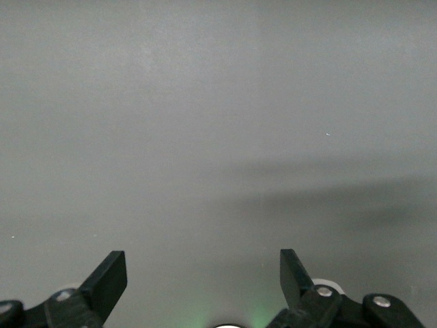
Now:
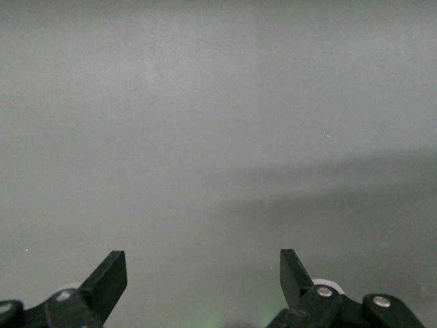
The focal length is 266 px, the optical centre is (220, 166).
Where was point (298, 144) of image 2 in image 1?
[297, 141]
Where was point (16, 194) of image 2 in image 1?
[3, 179]
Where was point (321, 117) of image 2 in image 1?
[321, 115]
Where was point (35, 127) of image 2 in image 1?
[25, 110]
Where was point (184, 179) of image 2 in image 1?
[178, 171]
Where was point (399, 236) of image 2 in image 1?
[392, 239]
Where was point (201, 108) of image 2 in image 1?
[198, 100]
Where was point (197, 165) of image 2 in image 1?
[192, 158]
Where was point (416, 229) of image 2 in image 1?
[410, 232]
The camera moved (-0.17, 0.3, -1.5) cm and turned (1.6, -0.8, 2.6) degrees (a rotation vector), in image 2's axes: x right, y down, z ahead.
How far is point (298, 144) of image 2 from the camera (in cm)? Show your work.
In image 1: (297, 141)
Lens distortion: small
Corrected for the turn = (297, 141) rotated by (-1.6, 0.8, -2.6) degrees = (300, 145)
Shift in x = 300 - 298 = 2 px, too small to triangulate
Depth ≈ 55.6 cm
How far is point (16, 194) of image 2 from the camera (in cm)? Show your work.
In image 1: (3, 179)
Lens distortion: small
Corrected for the turn = (3, 179) rotated by (-1.6, 0.8, -2.6) degrees = (10, 196)
Shift in x = 10 - 16 = -6 px, too small to triangulate
Depth ≈ 58.6 cm
